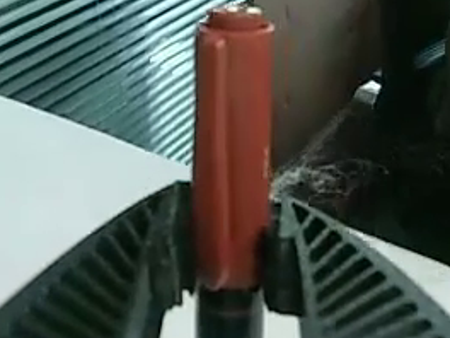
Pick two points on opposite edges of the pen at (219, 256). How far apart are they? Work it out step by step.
True size ≈ 1.0 cm
Opposite edges: (197, 256), (258, 257)
Size in the image = √((258 − 197)² + (257 − 256)²) = 61 px
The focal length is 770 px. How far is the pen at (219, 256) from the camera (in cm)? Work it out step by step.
Distance from the camera = focal length × true size ÷ size in the image = 770 × 1.0 ÷ 61 = 12.6 cm
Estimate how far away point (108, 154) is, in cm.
66.6
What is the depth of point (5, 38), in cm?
93.7
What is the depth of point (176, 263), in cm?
11.8
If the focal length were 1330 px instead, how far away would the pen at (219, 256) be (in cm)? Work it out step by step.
Distance from the camera = focal length × true size ÷ size in the image = 1330 × 1.0 ÷ 61 = 21.8 cm
